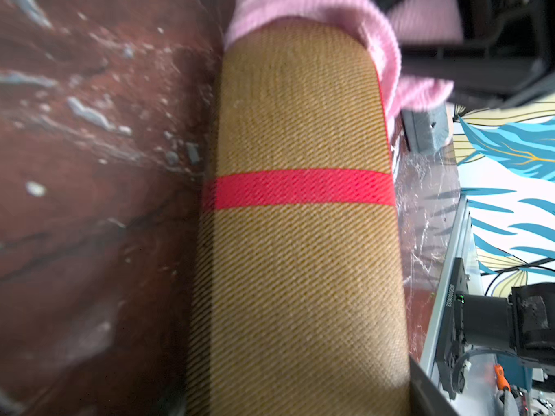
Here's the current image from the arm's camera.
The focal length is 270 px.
Measured from the camera, the case at (302,251) is 0.073 m away.
The point at (315,152) sits 0.078 m from the camera.
The point at (338,76) is at a depth of 0.086 m.
The point at (1,323) appears at a camera distance of 0.067 m.
Looking through the camera, the point at (102,162) is about 0.083 m away.
The real-world distance between the case at (302,251) and the point at (315,152) is approximately 0.027 m.
